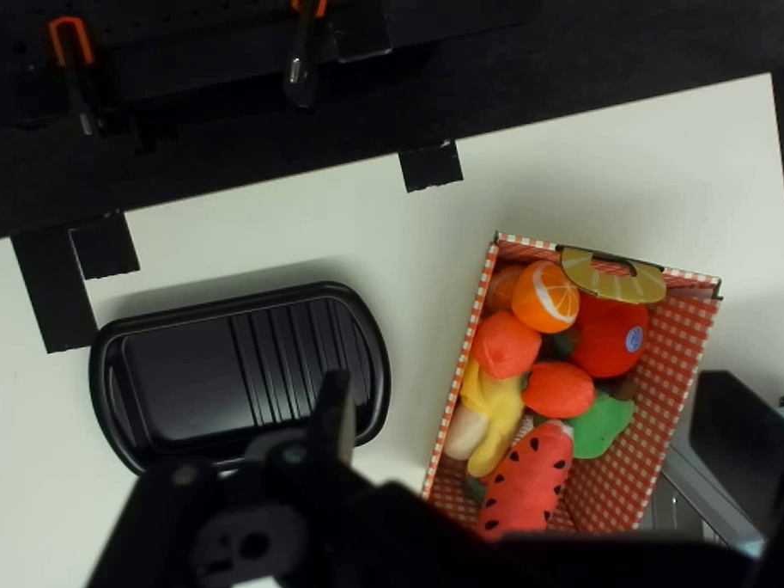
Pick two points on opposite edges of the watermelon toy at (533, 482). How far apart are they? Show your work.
True span ≈ 5.3 cm
Edges: (496, 470), (560, 492)
Apparent span = √((560 − 496)² + (492 − 470)²) = 68 px
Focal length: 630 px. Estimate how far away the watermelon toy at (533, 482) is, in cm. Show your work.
Depth = focal length × true span / apparent span = 630 × 5.3 / 68 = 49.1 cm
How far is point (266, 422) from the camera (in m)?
0.59
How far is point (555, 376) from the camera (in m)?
0.50
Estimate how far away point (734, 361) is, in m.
0.58
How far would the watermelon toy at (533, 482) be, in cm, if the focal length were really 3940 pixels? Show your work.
Depth = focal length × true span / apparent span = 3940 × 5.3 / 68 = 307.1 cm
